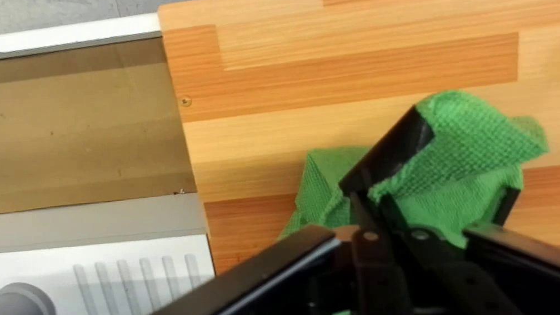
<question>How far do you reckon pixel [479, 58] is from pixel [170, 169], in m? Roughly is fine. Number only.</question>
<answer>0.29</answer>
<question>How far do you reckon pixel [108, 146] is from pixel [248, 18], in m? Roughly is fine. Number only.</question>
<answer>0.22</answer>
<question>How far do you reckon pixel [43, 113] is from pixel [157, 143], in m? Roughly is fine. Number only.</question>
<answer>0.11</answer>
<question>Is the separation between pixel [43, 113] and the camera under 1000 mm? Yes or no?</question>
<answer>Yes.</answer>
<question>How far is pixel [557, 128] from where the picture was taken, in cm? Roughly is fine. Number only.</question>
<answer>26</answer>
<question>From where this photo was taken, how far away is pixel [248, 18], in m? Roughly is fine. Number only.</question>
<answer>0.27</answer>
